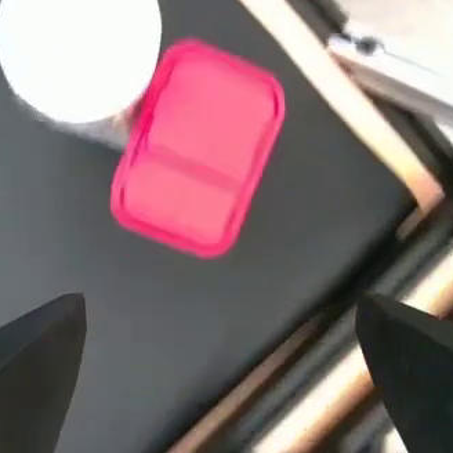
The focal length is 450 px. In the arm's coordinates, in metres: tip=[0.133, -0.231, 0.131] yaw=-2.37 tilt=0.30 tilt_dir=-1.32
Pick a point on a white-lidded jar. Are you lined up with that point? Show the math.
White-lidded jar: pixel (78, 35)
Going straight down, the gripper lands at: (159, 254)
Offset right in the picture ≈ -0.034 m
Offset up in the picture ≈ 0.075 m
Picture right, in the arm's axes = (cos(yaw), sin(yaw)) = (cos(-2.37), sin(-2.37)) = (-0.717, -0.697)
Picture up, in the arm's axes = (-sin(yaw), cos(yaw)) = (0.697, -0.717)
Move = offset right × picture right + offset up × picture up = -0.034 × (-0.717, -0.697) + 0.075 × (0.697, -0.717) = (0.077, -0.030) m
New position = tip + move = (0.133, -0.231) + (0.077, -0.030) = (0.210, -0.261) m
Length of the move = √(0.077² + (-0.030)²) = 0.083 m
Lined up (within 0.02 m)? 0.083 ≥ 0.02, so no
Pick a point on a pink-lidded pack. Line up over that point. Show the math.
Pink-lidded pack: pixel (209, 119)
Going straight down, the gripper lands at: (159, 254)
Offset right in the picture ≈ 0.008 m
Offset up in the picture ≈ 0.055 m
Picture right, in the arm's axes = (cos(yaw), sin(yaw)) = (cos(-2.37), sin(-2.37)) = (-0.717, -0.697)
Picture up, in the arm's axes = (-sin(yaw), cos(yaw)) = (0.697, -0.717)
Move = offset right × picture right + offset up × picture up = 0.008 × (-0.717, -0.697) + 0.055 × (0.697, -0.717) = (0.033, -0.045) m
New position = tip + move = (0.133, -0.231) + (0.033, -0.045) = (0.166, -0.276) m
Length of the move = √(0.033² + (-0.045)²) = 0.056 m
Lined up to begin with (within 0.02 m)? 0.056 ≥ 0.02, so no
